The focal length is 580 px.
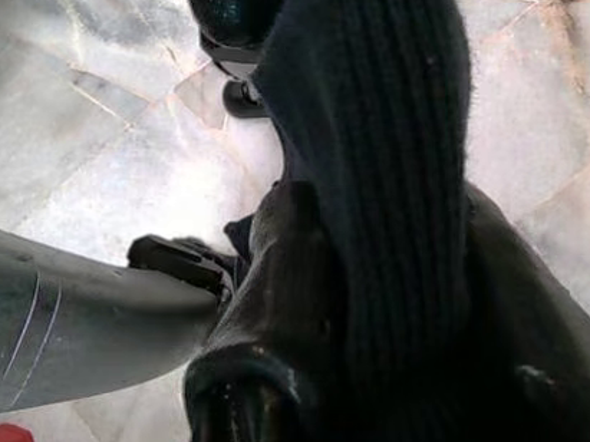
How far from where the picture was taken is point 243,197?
2.676ft

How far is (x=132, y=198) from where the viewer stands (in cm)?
83.8

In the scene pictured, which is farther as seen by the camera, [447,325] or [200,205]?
[200,205]

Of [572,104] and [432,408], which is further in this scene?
[572,104]

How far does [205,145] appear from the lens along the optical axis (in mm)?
832

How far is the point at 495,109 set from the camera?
0.796 meters

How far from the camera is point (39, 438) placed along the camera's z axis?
2.710ft

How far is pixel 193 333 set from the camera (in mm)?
428

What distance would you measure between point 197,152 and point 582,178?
538mm

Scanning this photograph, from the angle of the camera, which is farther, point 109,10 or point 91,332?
point 109,10

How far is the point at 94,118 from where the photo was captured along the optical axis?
2.826 feet

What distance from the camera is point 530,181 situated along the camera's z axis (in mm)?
782

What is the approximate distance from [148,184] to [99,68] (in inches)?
7.77

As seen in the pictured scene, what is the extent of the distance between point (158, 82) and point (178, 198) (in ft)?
0.582

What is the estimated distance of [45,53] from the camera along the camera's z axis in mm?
886

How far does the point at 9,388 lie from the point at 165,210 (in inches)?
21.14

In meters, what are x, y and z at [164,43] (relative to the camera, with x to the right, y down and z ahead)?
(-0.194, -0.264, 0.858)

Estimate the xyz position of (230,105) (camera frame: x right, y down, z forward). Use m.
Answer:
(-0.090, -0.162, 0.806)

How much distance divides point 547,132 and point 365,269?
2.664ft

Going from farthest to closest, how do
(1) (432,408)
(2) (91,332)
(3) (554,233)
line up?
(3) (554,233) → (2) (91,332) → (1) (432,408)

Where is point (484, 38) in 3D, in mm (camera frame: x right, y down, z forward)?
(273, -265, 808)

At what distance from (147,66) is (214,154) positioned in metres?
0.172

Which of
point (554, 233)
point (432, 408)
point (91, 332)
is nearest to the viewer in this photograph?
point (432, 408)
